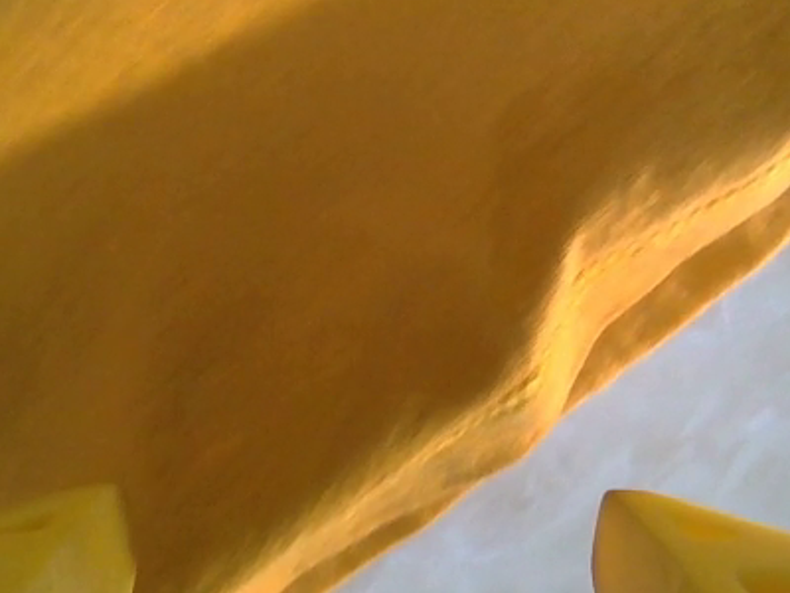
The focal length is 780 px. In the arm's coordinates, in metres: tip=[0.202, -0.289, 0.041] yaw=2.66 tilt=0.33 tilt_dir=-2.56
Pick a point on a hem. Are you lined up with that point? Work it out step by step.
Hem: pixel (688, 248)
Spot straight below the gripper: (352, 489)
Error right in the picture ~ 0.052 m
Error up in the picture ~ 0.030 m
Picture right, in the arm's axes = (cos(yaw), sin(yaw)) = (cos(2.66), sin(2.66)) = (-0.886, 0.463)
Picture up, in the arm's axes = (-sin(yaw), cos(yaw)) = (-0.463, -0.886)
Move = error right * picture right + error up * picture up = 0.052 * (-0.886, 0.463) + 0.030 * (-0.463, -0.886) = (-0.060, -0.003) m
Target = tip + move = (0.202, -0.289) + (-0.060, -0.003) = (0.142, -0.292) m
Length of the move = sqrt((-0.060)**2 + (-0.003)**2) = 0.060 m
Lined up (within 0.02 m)? 0.060 >= 0.02, so no
